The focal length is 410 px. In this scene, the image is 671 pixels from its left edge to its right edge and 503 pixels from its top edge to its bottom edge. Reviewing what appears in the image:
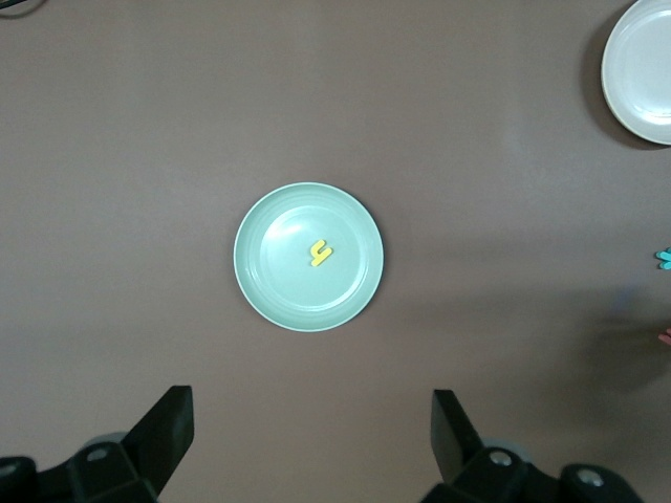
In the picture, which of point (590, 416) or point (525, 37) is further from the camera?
point (590, 416)

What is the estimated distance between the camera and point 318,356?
22.69 inches

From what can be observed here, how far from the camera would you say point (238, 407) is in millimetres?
584

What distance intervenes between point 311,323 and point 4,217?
0.46 metres

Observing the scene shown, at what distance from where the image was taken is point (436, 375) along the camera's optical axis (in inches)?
22.64

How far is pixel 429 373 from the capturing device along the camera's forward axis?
57.5 centimetres

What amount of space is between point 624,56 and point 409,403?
1.787 feet

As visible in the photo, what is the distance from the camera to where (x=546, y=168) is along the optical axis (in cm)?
55.0

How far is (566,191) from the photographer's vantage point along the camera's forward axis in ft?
1.81

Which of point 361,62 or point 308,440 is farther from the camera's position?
point 308,440

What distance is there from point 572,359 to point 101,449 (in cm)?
61.7

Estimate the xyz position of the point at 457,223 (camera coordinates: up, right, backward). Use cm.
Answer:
(4.4, 16.3, -55.8)

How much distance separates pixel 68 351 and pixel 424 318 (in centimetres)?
51.3

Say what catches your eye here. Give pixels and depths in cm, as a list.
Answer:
- green plate (275, 274): 56.1 cm

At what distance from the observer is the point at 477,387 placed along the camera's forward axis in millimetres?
575

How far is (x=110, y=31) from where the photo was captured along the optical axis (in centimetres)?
54.8

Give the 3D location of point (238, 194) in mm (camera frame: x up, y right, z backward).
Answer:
(85, -138, -560)

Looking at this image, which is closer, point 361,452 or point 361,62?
point 361,62
